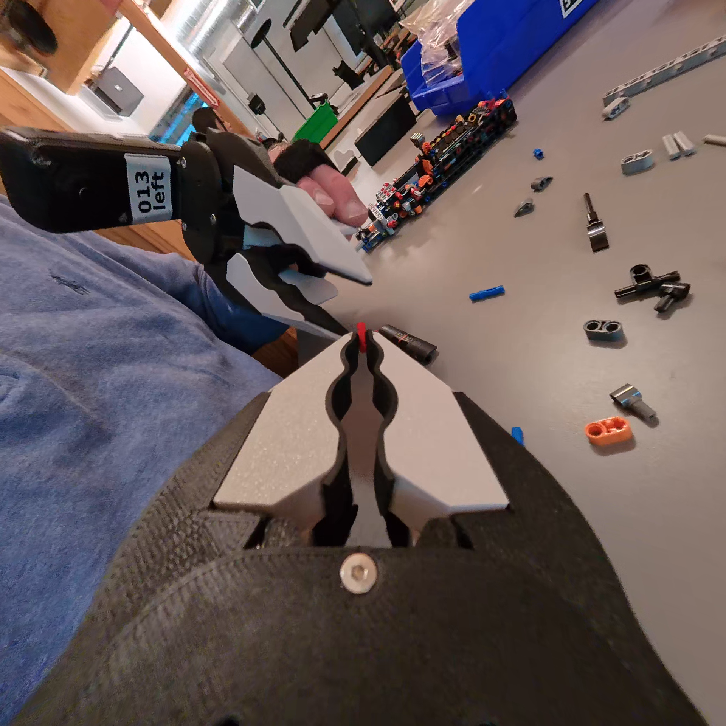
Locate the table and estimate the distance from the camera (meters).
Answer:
(511, 393), 0.170 meters

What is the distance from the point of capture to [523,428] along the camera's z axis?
15.6 cm

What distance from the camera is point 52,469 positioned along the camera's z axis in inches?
6.43

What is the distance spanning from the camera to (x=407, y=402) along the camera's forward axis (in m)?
0.091

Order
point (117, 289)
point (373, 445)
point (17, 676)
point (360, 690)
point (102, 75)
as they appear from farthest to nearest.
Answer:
point (102, 75), point (117, 289), point (373, 445), point (17, 676), point (360, 690)

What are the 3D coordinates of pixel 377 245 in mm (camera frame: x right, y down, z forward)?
(19, -159, 413)

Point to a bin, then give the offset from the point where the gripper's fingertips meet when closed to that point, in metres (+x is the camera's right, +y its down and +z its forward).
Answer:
(491, 51), offset (0.158, -0.370, 0.223)

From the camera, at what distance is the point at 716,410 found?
0.373ft

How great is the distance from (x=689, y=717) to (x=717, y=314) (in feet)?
0.510

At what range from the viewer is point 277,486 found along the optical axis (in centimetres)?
6.7

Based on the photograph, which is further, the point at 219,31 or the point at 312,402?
the point at 219,31

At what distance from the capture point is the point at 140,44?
4213mm

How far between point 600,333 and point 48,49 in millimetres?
5902

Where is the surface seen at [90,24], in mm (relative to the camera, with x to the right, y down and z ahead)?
(-3052, -3803, 3417)

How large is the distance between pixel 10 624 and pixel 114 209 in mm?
203

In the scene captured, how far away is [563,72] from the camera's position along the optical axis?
33.5 cm

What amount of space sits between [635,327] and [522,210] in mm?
147

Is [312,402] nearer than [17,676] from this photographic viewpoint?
Yes

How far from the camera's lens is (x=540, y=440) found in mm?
147

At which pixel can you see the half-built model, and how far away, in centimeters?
(444,165), 36.1 centimeters
